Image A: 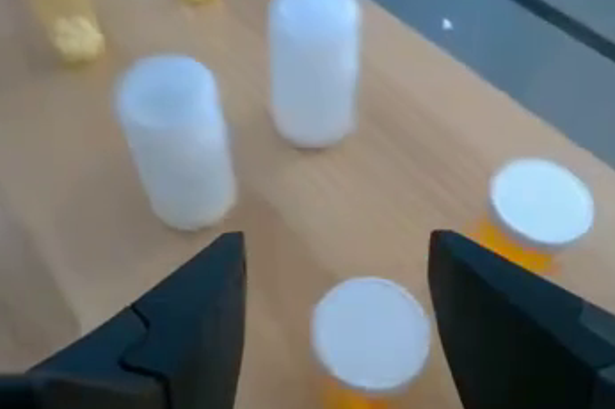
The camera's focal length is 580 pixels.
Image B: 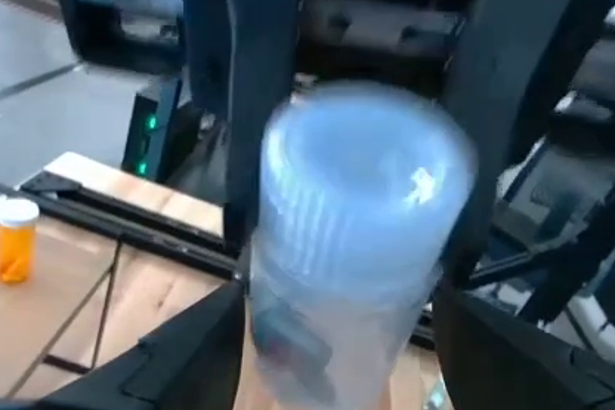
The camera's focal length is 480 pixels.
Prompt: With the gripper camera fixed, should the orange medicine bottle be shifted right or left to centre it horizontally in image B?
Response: Right.

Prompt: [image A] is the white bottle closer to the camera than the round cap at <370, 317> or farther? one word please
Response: Farther.

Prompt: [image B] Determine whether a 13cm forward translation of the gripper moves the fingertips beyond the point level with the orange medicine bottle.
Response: No.

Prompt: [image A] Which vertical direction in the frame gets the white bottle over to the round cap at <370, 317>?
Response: Down.

